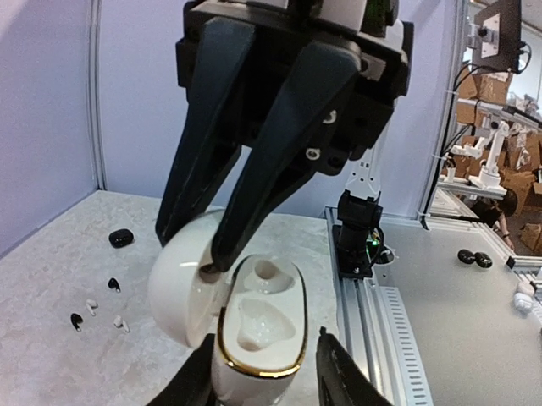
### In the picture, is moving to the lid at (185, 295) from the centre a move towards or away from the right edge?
away from

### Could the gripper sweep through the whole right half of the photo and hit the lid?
no

